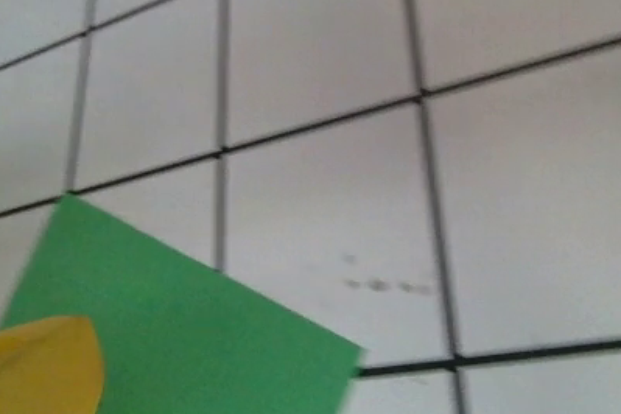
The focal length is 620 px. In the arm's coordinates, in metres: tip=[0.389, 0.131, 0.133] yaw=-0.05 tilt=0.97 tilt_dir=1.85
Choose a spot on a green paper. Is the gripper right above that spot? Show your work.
Green paper: at (226, 385)
Going straight down, the gripper lands at: (560, 371)
Error right in the image: about -0.131 m
Error up in the image: about -0.003 m
Image right, in the arm's axes = (cos(yaw), sin(yaw)) = (cos(-0.05), sin(-0.05)) = (0.999, -0.050)
Image up, in the arm's axes = (-sin(yaw), cos(yaw)) = (0.050, 0.999)
Move = error right * image right + error up * image up = -0.131 * (0.999, -0.050) + (-0.003) * (0.050, 0.999) = (-0.131, 0.004) m
Target = tip + move = (0.389, 0.131) + (-0.131, 0.004) = (0.258, 0.135) m
Distance to move = sqrt((-0.131)^2 + 0.004^2) = 0.131 m
Lined up (within 0.02 m)? 0.131 >= 0.02, so no
